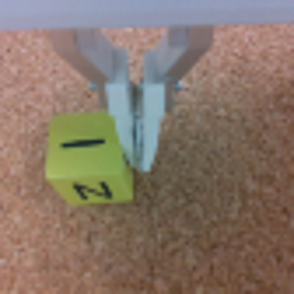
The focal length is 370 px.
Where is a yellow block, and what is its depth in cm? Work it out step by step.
Location: (85, 162)
Endpoints: (47, 159), (124, 159)
Size in the image = 124 - 47 = 77 px
Real size ≈ 3.4 cm
Distance = focal length × real size / size in the image = 370 × 3.4 / 77 = 16.3 cm
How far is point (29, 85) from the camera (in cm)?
23.4
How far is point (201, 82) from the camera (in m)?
0.22
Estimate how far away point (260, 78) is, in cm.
22.0
